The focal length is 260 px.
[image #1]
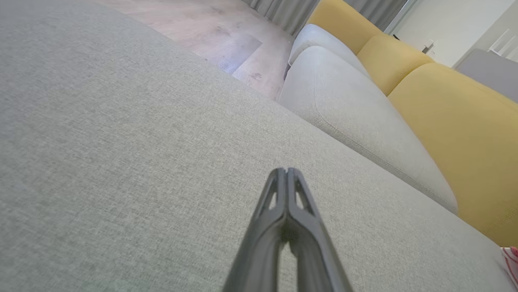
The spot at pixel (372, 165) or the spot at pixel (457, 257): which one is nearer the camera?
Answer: The spot at pixel (457, 257)
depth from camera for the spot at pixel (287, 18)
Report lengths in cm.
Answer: 337.6 cm
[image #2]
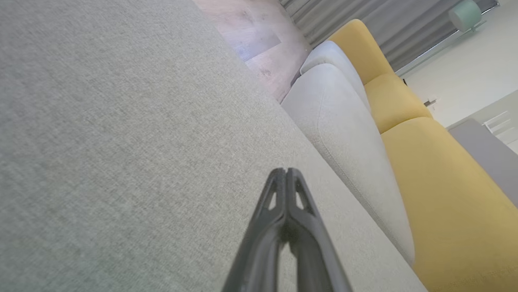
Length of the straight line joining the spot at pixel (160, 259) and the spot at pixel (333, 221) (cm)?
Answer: 21.7 cm
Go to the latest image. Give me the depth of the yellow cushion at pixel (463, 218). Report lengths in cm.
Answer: 77.3 cm
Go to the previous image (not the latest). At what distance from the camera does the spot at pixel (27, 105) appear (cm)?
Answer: 17.8 cm
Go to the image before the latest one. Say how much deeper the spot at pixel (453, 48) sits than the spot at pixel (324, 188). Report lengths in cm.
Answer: 143.4 cm
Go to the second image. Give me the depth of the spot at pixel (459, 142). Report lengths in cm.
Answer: 151.6 cm
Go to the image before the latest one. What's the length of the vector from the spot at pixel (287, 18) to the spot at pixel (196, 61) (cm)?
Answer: 340.0 cm
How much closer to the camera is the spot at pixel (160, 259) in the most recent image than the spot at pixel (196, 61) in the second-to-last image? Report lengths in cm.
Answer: 24.3 cm
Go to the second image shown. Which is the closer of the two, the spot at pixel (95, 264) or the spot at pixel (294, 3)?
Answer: The spot at pixel (95, 264)
